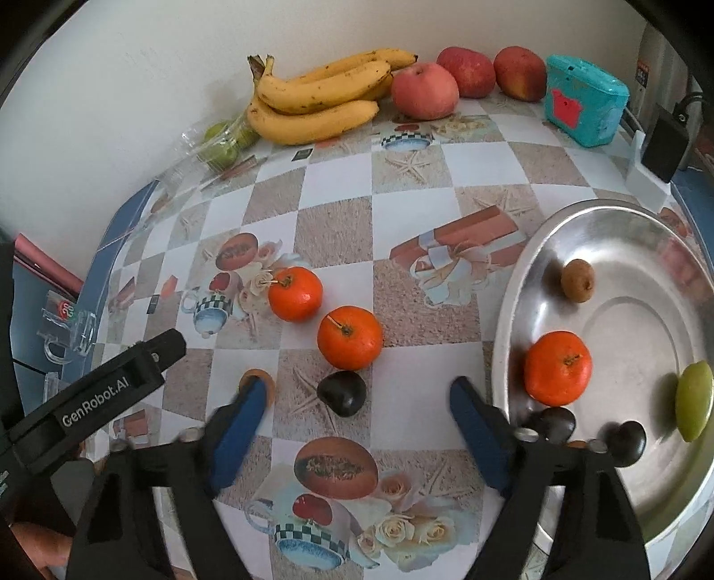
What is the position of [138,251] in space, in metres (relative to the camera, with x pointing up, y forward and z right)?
(0.083, 0.313, -0.330)

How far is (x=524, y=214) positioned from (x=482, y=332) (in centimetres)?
9.8

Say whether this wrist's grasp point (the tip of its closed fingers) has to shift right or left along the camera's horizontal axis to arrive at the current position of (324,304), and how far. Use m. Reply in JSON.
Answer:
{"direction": "left", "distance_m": 0.022}

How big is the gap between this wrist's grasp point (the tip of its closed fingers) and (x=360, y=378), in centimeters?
2.3

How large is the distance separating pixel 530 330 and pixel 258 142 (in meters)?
0.396

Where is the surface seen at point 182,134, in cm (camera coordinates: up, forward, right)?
(30.8, 34.3, -31.0)

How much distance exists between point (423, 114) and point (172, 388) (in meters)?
0.361

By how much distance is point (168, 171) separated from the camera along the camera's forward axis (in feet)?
0.987

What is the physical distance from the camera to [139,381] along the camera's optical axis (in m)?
0.083

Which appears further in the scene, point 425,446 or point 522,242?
point 522,242

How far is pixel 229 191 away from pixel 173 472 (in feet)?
1.022

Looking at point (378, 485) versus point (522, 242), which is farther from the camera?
point (522, 242)

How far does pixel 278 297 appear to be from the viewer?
0.165 metres

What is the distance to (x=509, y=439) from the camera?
6.8 cm

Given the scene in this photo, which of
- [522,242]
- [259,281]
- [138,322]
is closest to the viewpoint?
[522,242]

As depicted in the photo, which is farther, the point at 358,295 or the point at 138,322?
the point at 138,322

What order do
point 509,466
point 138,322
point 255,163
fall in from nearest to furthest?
point 509,466 → point 138,322 → point 255,163

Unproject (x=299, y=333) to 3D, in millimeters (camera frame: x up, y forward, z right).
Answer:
(-18, 184, -39)

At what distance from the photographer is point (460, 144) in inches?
8.19

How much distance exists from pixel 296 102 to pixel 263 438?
320 mm

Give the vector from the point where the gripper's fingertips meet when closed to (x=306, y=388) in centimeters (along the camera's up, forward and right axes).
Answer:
(-1.6, 3.9, -3.3)

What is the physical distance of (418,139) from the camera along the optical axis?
0.224 m

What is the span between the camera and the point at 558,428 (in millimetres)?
99

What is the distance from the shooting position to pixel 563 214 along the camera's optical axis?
124mm

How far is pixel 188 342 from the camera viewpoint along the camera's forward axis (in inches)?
8.46

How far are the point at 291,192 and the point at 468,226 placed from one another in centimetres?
16.5

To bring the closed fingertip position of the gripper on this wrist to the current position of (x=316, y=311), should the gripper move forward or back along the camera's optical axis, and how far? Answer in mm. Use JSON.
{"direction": "forward", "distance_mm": 47}
